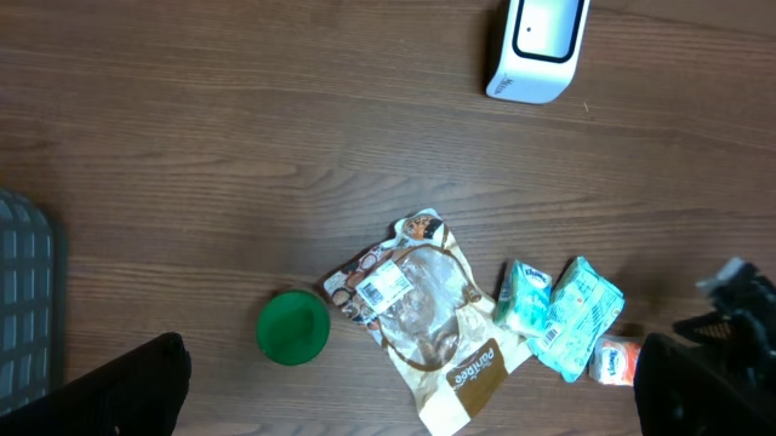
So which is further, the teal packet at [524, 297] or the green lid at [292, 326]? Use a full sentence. Comparing how far the teal packet at [524, 297] and the green lid at [292, 326] are from the camera, the farther is the teal packet.
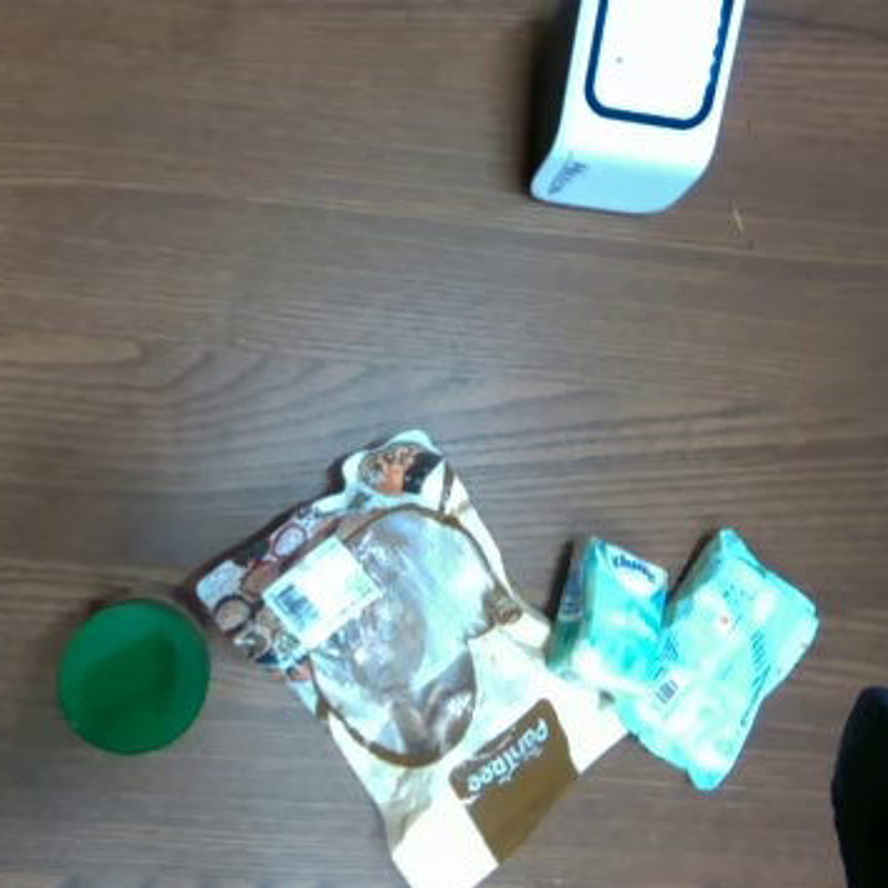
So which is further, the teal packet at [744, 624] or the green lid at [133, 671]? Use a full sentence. Comparing how far the teal packet at [744, 624] and the green lid at [133, 671] are from the camera, the farther is the teal packet.
